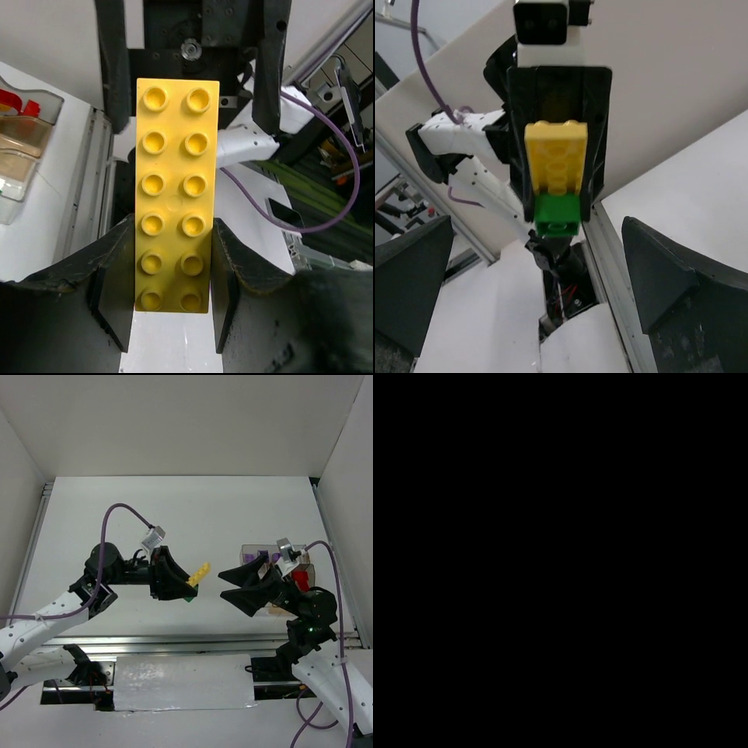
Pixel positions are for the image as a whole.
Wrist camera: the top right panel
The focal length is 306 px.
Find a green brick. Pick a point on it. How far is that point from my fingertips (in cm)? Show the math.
Where the fingertips would meet: at (536, 223), depth ~ 14.9 cm
Green brick: at (555, 214), depth ~ 19.5 cm
Forward = object depth - fingertip depth = 19.5 - 14.9 = 4.6 cm
Right of the fingertips ~ 1.1 cm
Down from the fingertips ~ 0.0 cm
Total distance = sqrt(forward**2 + right**2 + down**2) = sqrt(4.6**2 + 1.1**2 + 0.0**2) = 4.7 cm
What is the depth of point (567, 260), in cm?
59.6
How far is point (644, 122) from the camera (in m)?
0.824
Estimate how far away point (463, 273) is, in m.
0.982
